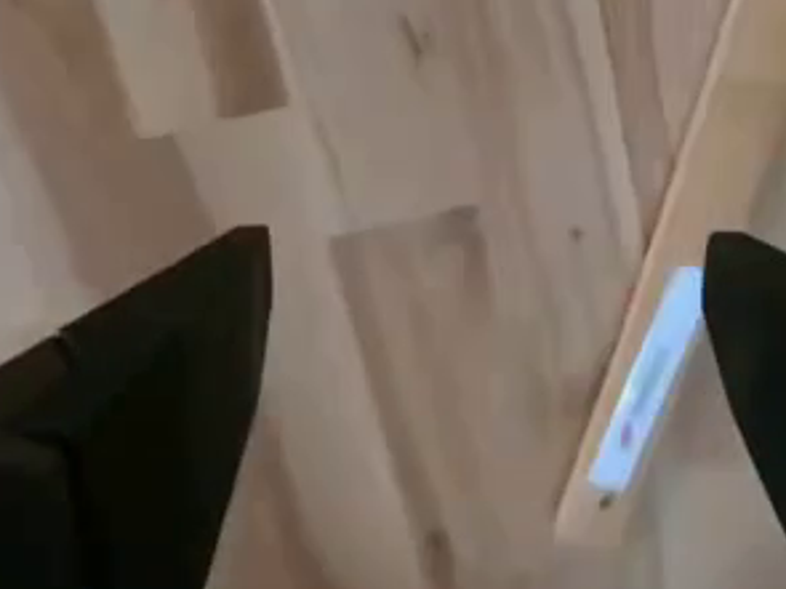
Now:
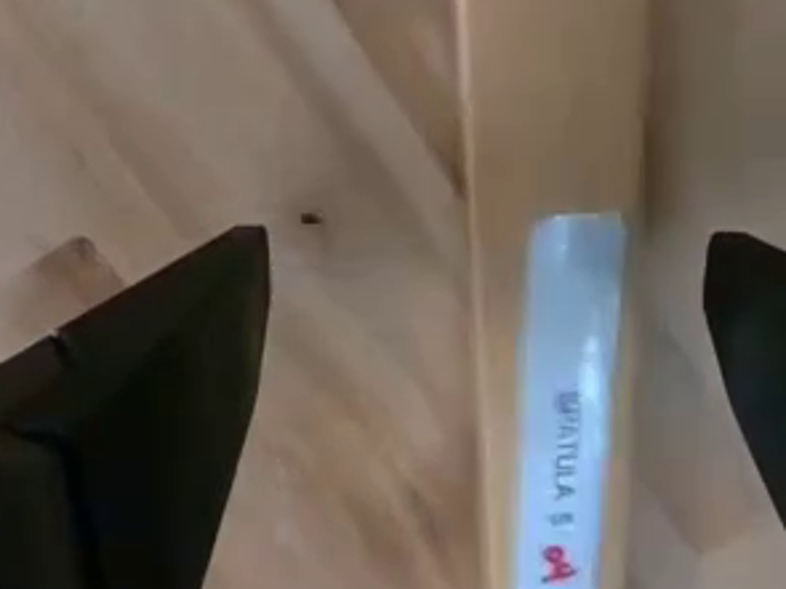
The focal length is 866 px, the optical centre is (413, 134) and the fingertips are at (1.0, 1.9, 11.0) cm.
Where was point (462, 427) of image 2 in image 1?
[602, 357]
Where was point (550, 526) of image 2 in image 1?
[631, 416]
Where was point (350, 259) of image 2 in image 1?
[584, 258]
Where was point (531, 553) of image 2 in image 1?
[615, 427]
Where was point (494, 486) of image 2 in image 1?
[608, 388]
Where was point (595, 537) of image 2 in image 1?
[649, 428]
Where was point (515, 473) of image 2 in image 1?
[622, 384]
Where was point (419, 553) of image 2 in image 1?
[555, 414]
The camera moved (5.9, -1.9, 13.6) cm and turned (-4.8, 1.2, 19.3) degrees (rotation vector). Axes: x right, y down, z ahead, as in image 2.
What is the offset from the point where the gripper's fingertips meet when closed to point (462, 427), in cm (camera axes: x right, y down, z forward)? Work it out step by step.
In image 1: (602, 357)
Lens distortion: small
With the camera's turn undone = (602, 357) rotated by (4.8, -1.2, -19.3) degrees = (631, 212)
Shift in y = 212 - 427 = -215 px
Pixels from centre = 212 - 134 = 78 px
Depth = (focal length · move down - pixels from centre · move ahead) / shift = (866 · (-1.9) - 78 · 13.6) / (-215) = (-1645.4 - 1060.8) / (-215) = -2706.2 / (-215) = 12.6 cm
Right of the camera = (x - centre x) · depth / focal length = (462 - 413) · 12.6 / 866 = 0.7 cm
Down from the camera = (y - centre y) · depth / focal length = (427 - 134) · 12.6 / 866 = 4.3 cm
From the fingertips = (right, down, depth) - fingertips = (0.7, 4.3, 12.6) - (1.0, 1.9, 11.0) = (-0.3, 2.4, 1.6) cm
If I closed now, would that point be between the fingertips? no
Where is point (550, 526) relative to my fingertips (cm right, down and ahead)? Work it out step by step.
In image 1: (631, 416)
Lens distortion: small
With the camera's turn undone = (631, 416) rotated by (4.8, -1.2, -19.3) degrees = (675, 256)
Shift in y = 256 - 526 = -270 px
Pixels from centre = 256 - 134 = 122 px
Depth = (focal length · move down - pixels from centre · move ahead) / shift = (866 · (-1.9) - 122 · 13.6) / (-270) = (-1645.4 - 1659.2) / (-270) = -3304.6 / (-270) = 12.2 cm
Right of the camera = (x - centre x) · depth / focal length = (550 - 413) · 12.2 / 866 = 1.9 cm
Down from the camera = (y - centre y) · depth / focal length = (526 - 134) · 12.2 / 866 = 5.5 cm
From the fingertips = (right, down, depth) - fingertips = (1.9, 5.5, 12.2) - (1.0, 1.9, 11.0) = (0.9, 3.6, 1.2) cm
If I closed now, would that point be between the fingertips? no
